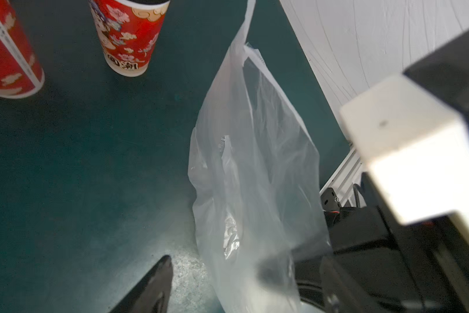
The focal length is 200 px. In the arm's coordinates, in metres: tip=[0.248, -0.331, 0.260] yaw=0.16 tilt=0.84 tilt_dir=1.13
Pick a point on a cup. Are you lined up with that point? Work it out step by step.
Cup: pixel (127, 10)
Spot straight below the gripper: (160, 221)
Gap right in the image ≈ -0.065 m
Gap up in the image ≈ 0.187 m
Image right, in the arm's axes = (cos(yaw), sin(yaw)) = (cos(0.16), sin(0.16)) = (0.987, 0.159)
Image up, in the arm's axes = (-sin(yaw), cos(yaw)) = (-0.159, 0.987)
Move = gap right × image right + gap up × image up = -0.065 × (0.987, 0.159) + 0.187 × (-0.159, 0.987) = (-0.094, 0.174) m
Goal = tip + move = (0.248, -0.331) + (-0.094, 0.174) = (0.154, -0.157) m
Length of the move = √((-0.094)² + 0.174²) = 0.198 m
Lined up (within 0.02 m)? 0.198 ≥ 0.02, so no
